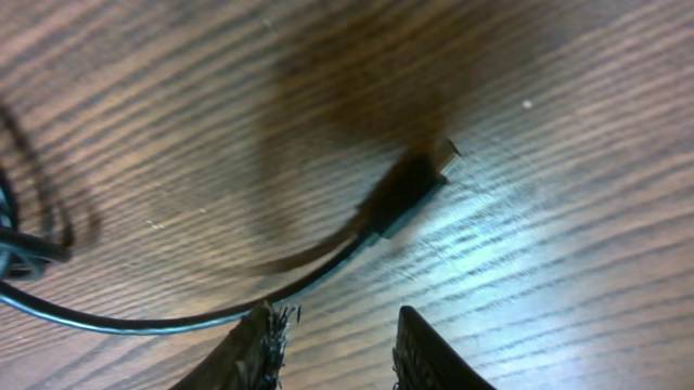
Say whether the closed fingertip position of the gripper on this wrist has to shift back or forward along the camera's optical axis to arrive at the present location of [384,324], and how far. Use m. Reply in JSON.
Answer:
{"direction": "forward", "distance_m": 0.032}

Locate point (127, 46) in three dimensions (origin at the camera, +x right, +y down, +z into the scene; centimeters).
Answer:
(-5.5, -3.7, 8.8)

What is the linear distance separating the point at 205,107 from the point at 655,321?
5.99 inches

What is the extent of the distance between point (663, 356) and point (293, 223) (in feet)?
0.44

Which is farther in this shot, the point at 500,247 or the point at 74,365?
the point at 74,365

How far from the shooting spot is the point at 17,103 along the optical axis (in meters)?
0.10

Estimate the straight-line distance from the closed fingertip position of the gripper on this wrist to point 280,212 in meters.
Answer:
0.04

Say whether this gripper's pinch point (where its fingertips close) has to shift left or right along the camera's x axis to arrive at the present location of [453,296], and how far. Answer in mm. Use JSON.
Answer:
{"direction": "right", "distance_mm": 37}

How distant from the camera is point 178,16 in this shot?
0.08 meters

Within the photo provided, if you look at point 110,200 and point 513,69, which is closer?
point 513,69

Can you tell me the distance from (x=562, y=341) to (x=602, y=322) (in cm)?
1.5

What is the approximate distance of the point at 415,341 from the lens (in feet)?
0.24

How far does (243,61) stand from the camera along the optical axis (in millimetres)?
86

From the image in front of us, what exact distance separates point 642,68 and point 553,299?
0.234 ft

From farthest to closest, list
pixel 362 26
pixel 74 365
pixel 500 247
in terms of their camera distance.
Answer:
pixel 74 365, pixel 500 247, pixel 362 26

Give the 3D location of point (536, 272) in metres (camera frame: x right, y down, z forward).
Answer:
(0.059, 0.024, 0.108)

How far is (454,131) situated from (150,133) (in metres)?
0.08

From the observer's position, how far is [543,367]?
129 millimetres

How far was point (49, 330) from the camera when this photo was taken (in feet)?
0.51

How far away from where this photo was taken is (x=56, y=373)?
0.562ft

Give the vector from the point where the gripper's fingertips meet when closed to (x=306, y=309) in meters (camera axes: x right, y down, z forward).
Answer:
(-0.014, 0.007, 0.033)

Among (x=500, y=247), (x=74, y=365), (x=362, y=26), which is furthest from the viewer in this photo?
(x=74, y=365)

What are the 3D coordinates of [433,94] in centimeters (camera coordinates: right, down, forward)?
(2.2, -2.4, 8.5)

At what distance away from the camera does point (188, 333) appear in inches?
5.65

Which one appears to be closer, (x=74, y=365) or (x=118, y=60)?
(x=118, y=60)

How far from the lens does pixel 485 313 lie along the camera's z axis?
11.9cm
